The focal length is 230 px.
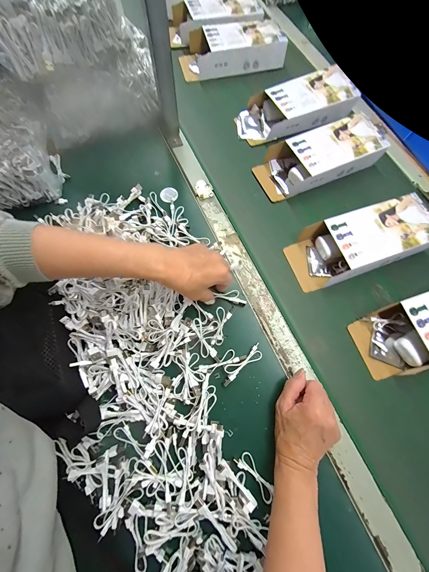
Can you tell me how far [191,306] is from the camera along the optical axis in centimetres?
37.2

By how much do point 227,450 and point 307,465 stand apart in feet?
0.341

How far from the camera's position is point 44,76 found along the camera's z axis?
0.396 m

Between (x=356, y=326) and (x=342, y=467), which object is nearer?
(x=342, y=467)

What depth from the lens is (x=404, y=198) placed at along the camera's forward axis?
1.354 feet

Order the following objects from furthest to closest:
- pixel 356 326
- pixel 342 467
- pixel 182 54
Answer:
pixel 182 54 > pixel 356 326 > pixel 342 467

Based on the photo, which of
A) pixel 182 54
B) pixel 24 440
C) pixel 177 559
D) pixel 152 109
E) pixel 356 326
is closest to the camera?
pixel 24 440

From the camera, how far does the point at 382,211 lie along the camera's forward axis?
15.89 inches

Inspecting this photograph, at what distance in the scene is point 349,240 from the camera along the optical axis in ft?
1.259

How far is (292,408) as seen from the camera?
1.004ft

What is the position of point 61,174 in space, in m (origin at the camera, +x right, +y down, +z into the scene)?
(-0.302, -0.220, 0.451)

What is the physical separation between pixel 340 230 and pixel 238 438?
366 mm

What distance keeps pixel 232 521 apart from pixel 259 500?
0.044 m

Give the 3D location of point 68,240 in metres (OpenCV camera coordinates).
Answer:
(-0.156, -0.049, 0.244)

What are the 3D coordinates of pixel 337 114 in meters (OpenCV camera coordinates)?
(0.265, -0.367, 0.490)

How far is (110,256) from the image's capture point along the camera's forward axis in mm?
253

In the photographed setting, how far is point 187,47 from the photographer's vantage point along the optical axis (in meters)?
0.596

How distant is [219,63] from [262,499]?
0.846 m

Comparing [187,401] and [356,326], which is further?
[356,326]

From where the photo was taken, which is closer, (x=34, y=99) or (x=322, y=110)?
(x=34, y=99)

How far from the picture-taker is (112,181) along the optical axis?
1.647 ft

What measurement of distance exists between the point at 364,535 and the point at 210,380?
26.9 cm

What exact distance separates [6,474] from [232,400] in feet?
0.830
